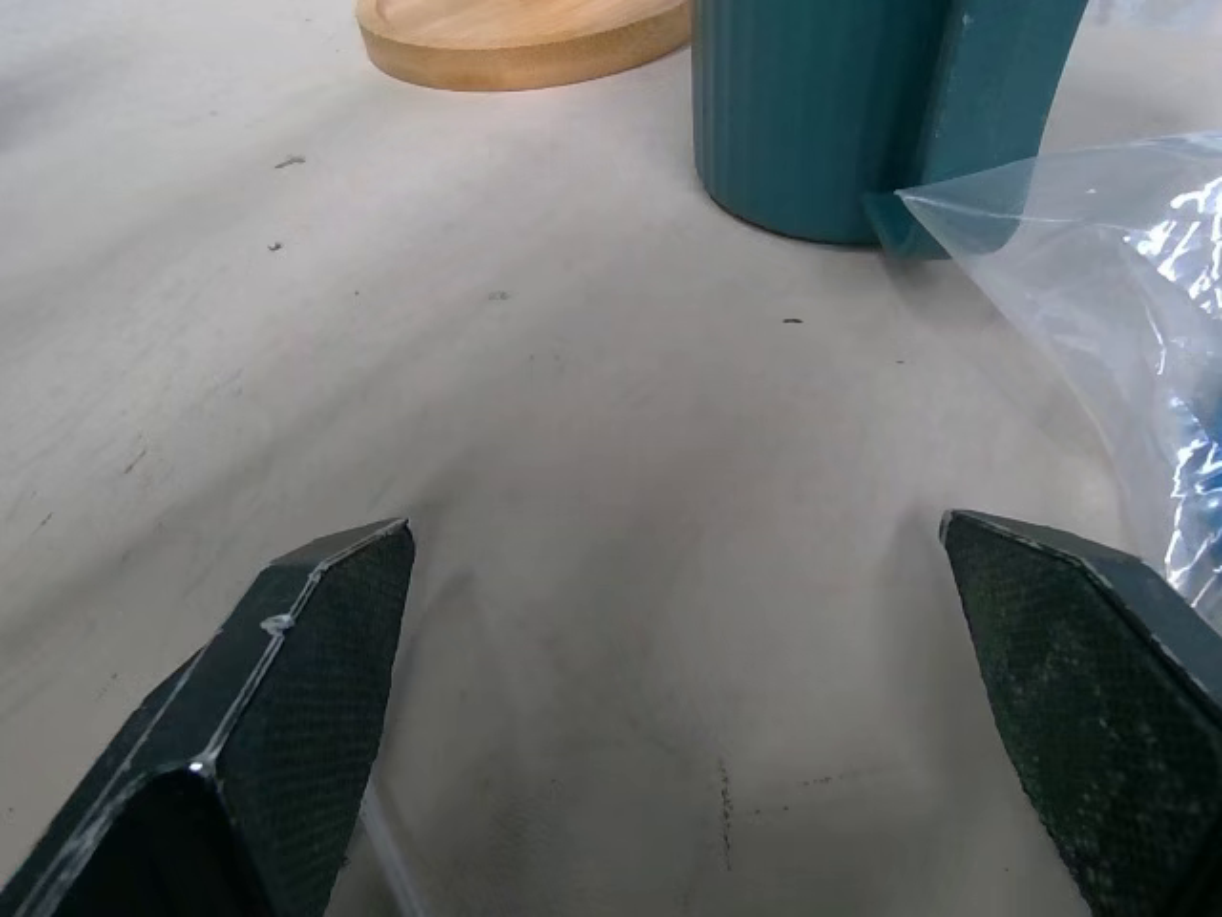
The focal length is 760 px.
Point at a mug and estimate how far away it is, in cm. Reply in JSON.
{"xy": [841, 115], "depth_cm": 13.5}
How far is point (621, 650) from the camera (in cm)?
10.2
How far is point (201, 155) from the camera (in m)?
0.215
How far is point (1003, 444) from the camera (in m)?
0.119
